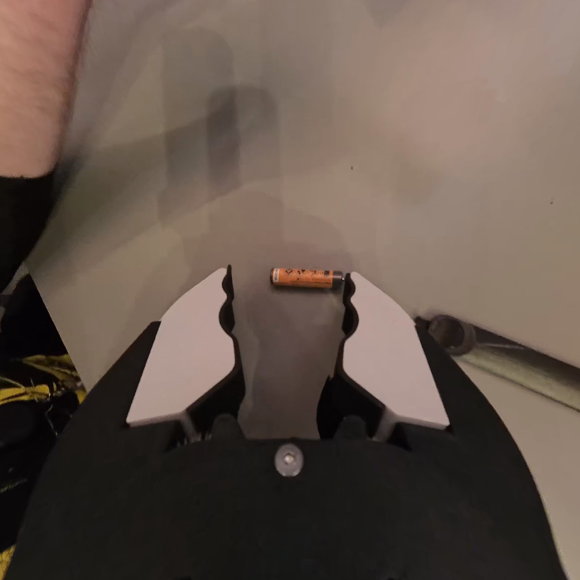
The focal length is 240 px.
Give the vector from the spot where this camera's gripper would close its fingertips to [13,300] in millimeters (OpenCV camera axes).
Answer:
(-318, 21, 136)

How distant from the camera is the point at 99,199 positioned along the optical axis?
189 mm

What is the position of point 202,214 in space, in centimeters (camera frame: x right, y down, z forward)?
(-6.1, -5.3, 17.0)

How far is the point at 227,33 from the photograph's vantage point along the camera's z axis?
173 millimetres

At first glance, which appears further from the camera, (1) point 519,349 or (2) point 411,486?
(1) point 519,349

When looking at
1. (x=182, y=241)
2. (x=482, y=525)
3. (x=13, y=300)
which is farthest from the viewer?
(x=13, y=300)

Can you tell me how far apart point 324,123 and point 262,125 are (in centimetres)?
4.2

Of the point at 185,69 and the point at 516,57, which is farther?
the point at 185,69

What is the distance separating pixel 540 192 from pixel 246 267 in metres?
0.169

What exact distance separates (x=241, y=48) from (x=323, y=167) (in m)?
0.108

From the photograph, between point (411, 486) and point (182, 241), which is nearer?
point (411, 486)

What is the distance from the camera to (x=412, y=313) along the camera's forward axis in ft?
0.455

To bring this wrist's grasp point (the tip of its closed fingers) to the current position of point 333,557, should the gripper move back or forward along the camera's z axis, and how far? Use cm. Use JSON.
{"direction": "back", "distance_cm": 10.6}

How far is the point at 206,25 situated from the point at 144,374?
0.243 metres

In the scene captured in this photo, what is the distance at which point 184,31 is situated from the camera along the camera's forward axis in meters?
0.181

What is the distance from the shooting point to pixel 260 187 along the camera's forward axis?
16.2 cm

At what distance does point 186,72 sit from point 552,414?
1.018 feet

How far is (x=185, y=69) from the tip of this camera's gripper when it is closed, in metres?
0.176

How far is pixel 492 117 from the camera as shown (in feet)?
0.445

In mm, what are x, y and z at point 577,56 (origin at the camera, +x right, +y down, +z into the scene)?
(152, -123, 128)

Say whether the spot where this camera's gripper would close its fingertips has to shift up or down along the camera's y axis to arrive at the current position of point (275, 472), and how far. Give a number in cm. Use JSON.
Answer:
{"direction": "down", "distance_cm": 4.4}

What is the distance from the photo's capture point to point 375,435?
67 millimetres

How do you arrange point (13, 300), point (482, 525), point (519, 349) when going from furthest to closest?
point (13, 300), point (519, 349), point (482, 525)

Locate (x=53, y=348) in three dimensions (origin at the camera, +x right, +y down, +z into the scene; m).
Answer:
(-0.247, 0.061, 0.254)

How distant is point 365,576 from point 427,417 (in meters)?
0.036

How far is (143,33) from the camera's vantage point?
18.9 centimetres

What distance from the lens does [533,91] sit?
132mm
